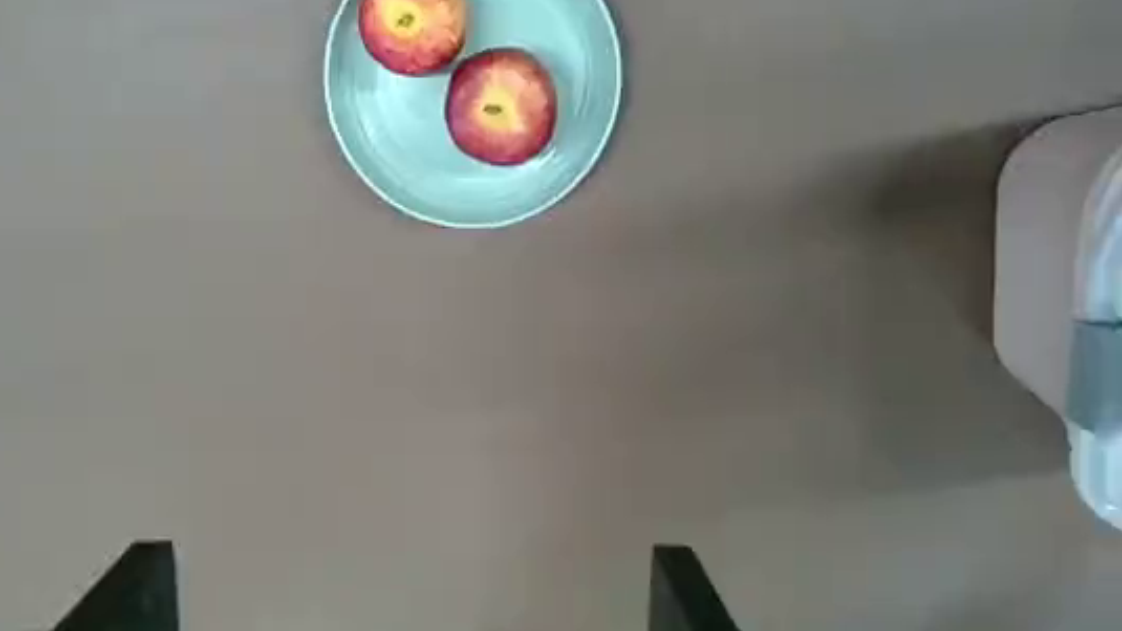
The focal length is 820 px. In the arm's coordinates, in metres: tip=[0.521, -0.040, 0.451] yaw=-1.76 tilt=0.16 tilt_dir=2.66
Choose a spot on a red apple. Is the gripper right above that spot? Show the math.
Red apple: at (502, 93)
Where the gripper would land: (488, 192)
Gap right in the image ~ 0.010 m
Gap up in the image ~ 0.070 m
Image right, in the arm's axes = (cos(yaw), sin(yaw)) = (cos(-1.76), sin(-1.76)) = (-0.188, -0.982)
Image up, in the arm's axes = (-sin(yaw), cos(yaw)) = (0.982, -0.188)
Move = gap right * image right + gap up * image up = 0.010 * (-0.188, -0.982) + 0.070 * (0.982, -0.188) = (0.067, -0.023) m
New position = tip + move = (0.521, -0.040) + (0.067, -0.023) = (0.588, -0.063) m
Length of the move = sqrt(0.067**2 + (-0.023)**2) = 0.071 m
Lined up (within 0.02 m)? 0.071 >= 0.02, so no
